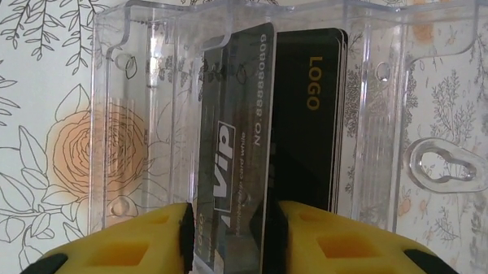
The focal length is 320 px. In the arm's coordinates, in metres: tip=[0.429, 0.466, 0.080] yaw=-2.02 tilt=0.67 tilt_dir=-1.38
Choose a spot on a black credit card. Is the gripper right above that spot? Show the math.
Black credit card: pixel (317, 120)
Going straight down, the gripper lands at: (234, 216)
Error right in the image ≈ 0.023 m
Error up in the image ≈ 0.028 m
Image right, in the arm's axes = (cos(yaw), sin(yaw)) = (cos(-2.02), sin(-2.02)) = (-0.434, -0.901)
Image up, in the arm's axes = (-sin(yaw), cos(yaw)) = (0.901, -0.434)
Move = error right * image right + error up * image up = 0.023 * (-0.434, -0.901) + 0.028 * (0.901, -0.434) = (0.015, -0.033) m
Goal = tip + move = (0.429, 0.466) + (0.015, -0.033) = (0.444, 0.433) m
Distance to move = sqrt(0.015^2 + (-0.033)^2) = 0.036 m
Lined up (within 0.02 m)? 0.036 >= 0.02, so no
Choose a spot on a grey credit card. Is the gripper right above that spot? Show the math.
Grey credit card: pixel (236, 137)
Going straight down, the gripper lands at: (234, 216)
Error right in the image ≈ -0.002 m
Error up in the image ≈ 0.025 m
Image right, in the arm's axes = (cos(yaw), sin(yaw)) = (cos(-2.02), sin(-2.02)) = (-0.434, -0.901)
Image up, in the arm's axes = (-sin(yaw), cos(yaw)) = (0.901, -0.434)
Move = error right * image right + error up * image up = -0.002 * (-0.434, -0.901) + 0.025 * (0.901, -0.434) = (0.023, -0.009) m
Goal = tip + move = (0.429, 0.466) + (0.023, -0.009) = (0.452, 0.457) m
Distance to move = sqrt(0.023^2 + (-0.009)^2) = 0.025 m
Lined up (within 0.02 m)? 0.025 >= 0.02, so no
